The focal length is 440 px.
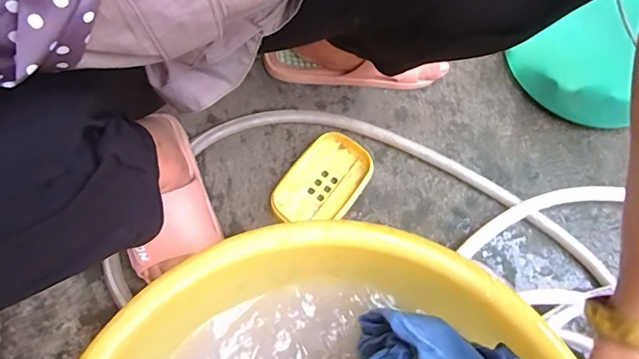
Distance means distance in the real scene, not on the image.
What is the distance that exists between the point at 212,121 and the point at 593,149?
1.848 feet

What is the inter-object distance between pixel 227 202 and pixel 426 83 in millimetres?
347

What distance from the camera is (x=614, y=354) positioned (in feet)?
0.825

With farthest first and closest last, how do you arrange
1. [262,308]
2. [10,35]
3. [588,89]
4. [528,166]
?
[528,166] → [588,89] → [262,308] → [10,35]

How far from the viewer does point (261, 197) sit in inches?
23.57

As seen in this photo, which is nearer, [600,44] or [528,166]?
[600,44]

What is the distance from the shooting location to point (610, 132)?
0.666 meters

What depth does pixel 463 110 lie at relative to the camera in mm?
675

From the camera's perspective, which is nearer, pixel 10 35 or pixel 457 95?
pixel 10 35

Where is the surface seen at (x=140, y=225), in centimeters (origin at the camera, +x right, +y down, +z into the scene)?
(-16.2, 4.2, 40.4)

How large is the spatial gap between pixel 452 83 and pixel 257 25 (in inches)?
17.31

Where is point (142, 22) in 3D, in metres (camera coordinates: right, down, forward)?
(-0.073, -0.065, 0.184)

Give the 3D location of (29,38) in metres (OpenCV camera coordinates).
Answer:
(-0.099, -0.048, 0.153)

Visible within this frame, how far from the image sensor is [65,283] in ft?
1.737

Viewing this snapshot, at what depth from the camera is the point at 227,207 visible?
1.935ft

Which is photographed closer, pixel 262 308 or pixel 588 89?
pixel 262 308

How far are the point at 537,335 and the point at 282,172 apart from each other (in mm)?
363

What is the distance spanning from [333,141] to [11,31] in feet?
1.574

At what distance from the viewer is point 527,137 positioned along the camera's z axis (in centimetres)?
66.6

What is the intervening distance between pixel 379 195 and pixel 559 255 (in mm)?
253

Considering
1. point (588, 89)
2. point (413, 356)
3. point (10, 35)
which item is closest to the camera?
point (10, 35)

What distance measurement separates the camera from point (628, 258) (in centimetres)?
26.3

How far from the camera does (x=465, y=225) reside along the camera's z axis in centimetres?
60.5
